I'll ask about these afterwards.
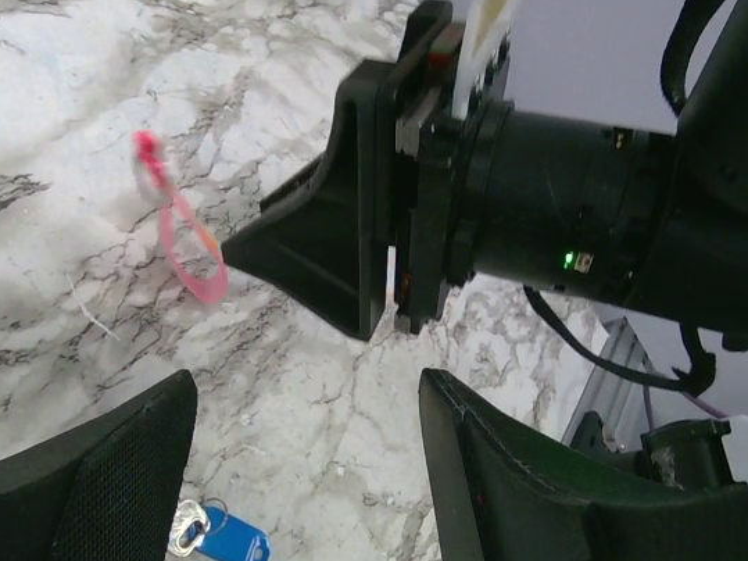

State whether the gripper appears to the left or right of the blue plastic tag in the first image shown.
right
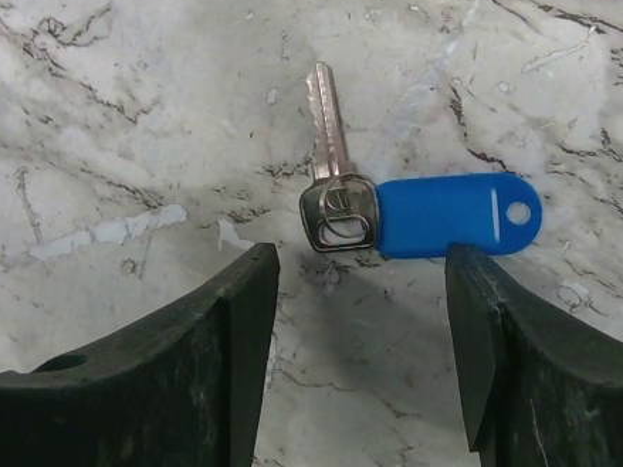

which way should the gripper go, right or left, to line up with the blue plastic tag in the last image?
right
